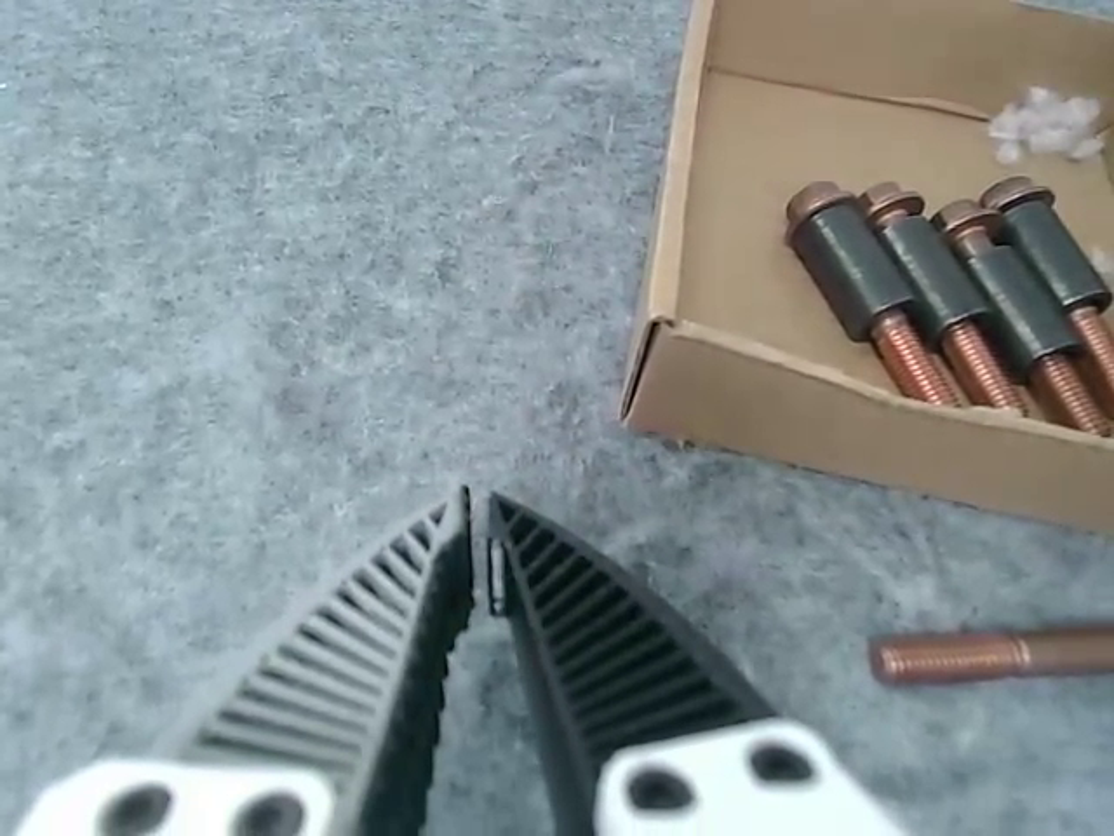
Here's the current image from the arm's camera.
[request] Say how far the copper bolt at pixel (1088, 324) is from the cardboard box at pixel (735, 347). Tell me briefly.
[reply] Around 11.9 cm, point to point.
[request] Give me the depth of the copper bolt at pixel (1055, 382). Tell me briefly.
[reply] Close to 19.9 cm.
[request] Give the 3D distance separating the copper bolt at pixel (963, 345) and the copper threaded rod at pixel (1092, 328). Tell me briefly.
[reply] roughly 3.8 cm
